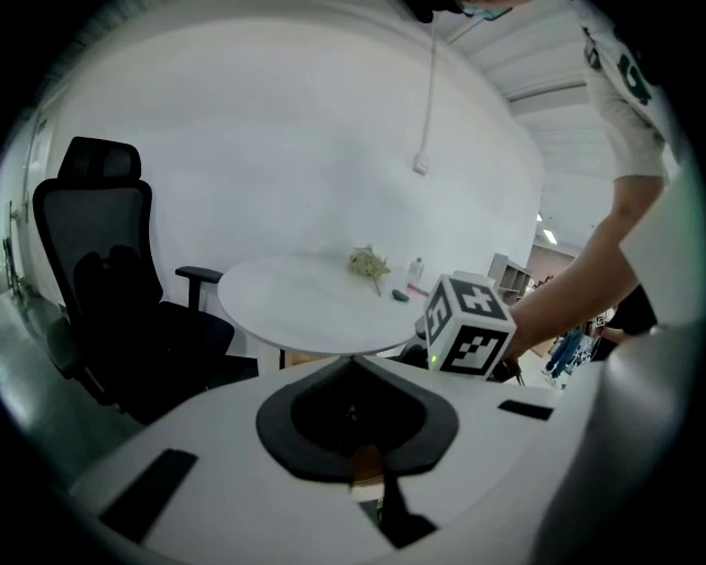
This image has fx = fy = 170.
### Does this frame include the sprig? Return a boolean.
true

### How far into the scene is the surface at 297,160, counting from the camera? Give it in cm. Digits only.
63.8

